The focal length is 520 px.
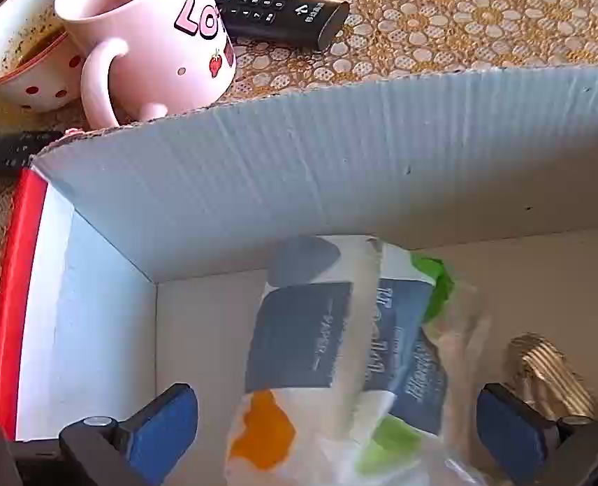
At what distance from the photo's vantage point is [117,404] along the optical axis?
19.7 centimetres

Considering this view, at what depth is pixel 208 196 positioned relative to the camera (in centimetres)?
19.1

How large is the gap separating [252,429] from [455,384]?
0.08 metres

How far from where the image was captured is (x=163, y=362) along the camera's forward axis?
23.8cm

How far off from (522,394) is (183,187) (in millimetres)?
143

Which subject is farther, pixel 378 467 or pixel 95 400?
pixel 95 400

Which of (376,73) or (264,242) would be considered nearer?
(264,242)

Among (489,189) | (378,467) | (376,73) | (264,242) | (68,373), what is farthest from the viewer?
(376,73)

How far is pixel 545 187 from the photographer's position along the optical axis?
0.19 meters

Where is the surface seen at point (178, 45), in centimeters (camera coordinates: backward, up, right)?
(-25.7, 10.4, -6.4)

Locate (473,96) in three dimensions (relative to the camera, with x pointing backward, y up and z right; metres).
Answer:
(-0.148, 0.045, 0.052)

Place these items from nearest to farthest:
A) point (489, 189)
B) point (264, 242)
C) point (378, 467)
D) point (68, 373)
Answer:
point (378, 467) < point (68, 373) < point (489, 189) < point (264, 242)

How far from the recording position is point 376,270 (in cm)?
18.4

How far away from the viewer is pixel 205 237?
0.22 metres

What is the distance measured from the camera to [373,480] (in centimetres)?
14.1

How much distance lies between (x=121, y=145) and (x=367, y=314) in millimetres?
99

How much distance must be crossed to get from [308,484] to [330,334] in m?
0.05

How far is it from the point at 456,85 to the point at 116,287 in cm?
15.8

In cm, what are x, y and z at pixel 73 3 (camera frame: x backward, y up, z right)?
(-24.8, 13.2, -12.6)

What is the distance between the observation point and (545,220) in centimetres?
21.3

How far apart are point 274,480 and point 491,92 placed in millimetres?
134

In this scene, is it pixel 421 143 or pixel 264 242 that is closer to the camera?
pixel 421 143

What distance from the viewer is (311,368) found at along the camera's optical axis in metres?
0.16
